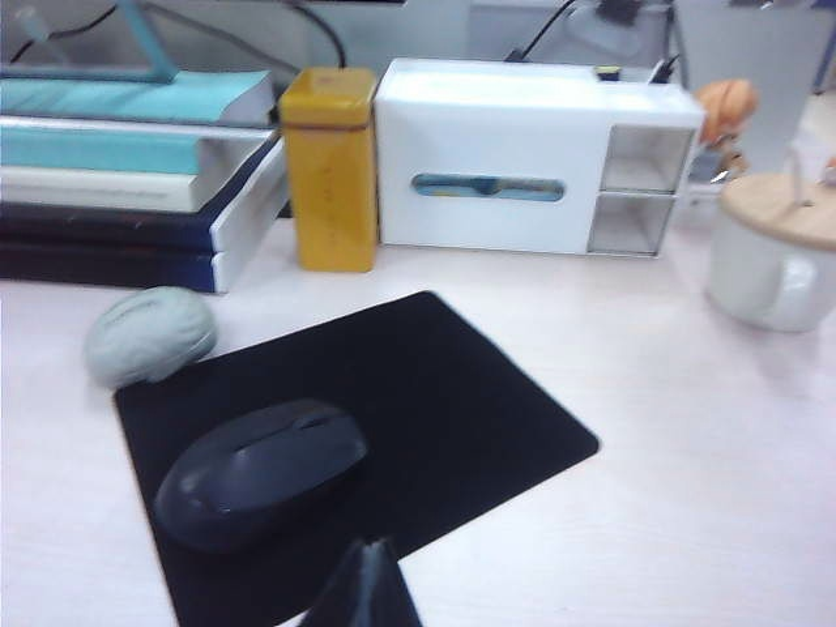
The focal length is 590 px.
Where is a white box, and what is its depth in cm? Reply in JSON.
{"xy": [500, 156], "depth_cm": 45.0}
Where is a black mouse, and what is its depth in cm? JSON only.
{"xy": [244, 480], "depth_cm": 26.3}
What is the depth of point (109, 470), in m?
0.305
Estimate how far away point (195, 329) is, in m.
0.343
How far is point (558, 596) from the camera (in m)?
0.256
